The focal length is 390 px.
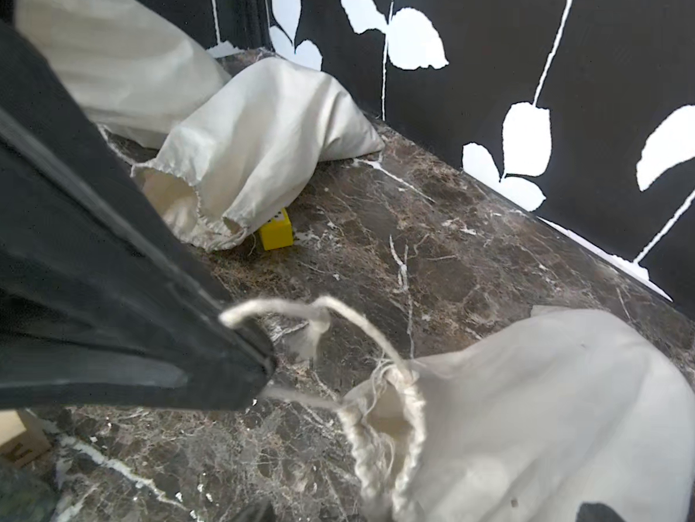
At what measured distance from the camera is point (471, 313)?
0.386 m

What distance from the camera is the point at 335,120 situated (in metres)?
0.509

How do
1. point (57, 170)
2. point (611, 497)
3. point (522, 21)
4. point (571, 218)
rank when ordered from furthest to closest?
point (571, 218), point (522, 21), point (611, 497), point (57, 170)

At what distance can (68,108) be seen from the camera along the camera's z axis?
0.091 metres

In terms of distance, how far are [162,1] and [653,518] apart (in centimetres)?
83.3

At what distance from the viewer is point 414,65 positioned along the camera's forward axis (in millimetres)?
583

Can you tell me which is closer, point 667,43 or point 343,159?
point 667,43

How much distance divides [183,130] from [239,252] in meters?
0.118

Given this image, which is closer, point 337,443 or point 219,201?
point 337,443

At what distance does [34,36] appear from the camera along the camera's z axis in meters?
0.373

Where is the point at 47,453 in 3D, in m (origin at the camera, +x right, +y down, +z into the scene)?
(-0.201, 0.124, 0.303)

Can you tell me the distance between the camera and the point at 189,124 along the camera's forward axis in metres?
0.435

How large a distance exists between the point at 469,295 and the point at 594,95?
25.6 cm

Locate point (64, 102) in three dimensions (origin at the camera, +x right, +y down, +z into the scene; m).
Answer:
(-0.054, -0.028, 0.091)

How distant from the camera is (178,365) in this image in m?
0.089

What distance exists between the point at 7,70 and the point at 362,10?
61.5 centimetres

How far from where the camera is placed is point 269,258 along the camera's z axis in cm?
43.1

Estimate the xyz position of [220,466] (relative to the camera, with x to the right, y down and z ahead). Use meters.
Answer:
(-0.088, 0.139, 0.294)

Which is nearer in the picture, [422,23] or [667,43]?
[667,43]

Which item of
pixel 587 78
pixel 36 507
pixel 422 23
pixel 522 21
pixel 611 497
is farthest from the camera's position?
pixel 422 23

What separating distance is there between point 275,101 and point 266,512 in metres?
0.469

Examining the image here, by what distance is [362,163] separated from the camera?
552mm

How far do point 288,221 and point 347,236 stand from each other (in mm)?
69
